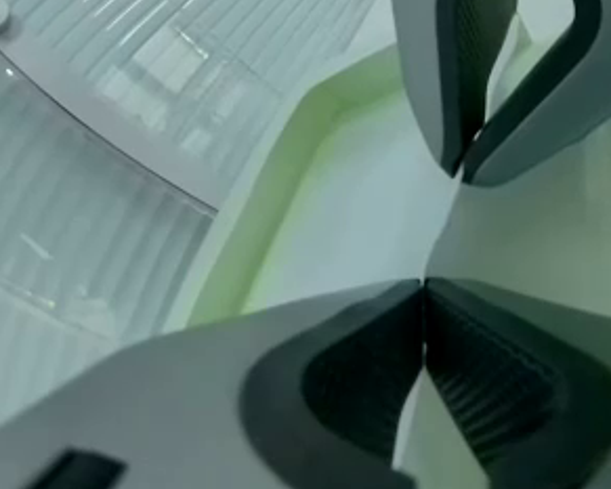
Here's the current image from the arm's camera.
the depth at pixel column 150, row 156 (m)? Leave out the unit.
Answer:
0.315
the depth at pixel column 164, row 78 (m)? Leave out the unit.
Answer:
0.306
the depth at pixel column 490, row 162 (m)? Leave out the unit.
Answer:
0.107
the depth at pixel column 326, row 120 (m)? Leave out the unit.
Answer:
0.268
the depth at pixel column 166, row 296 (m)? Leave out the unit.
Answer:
0.350
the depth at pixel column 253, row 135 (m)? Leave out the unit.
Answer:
0.377
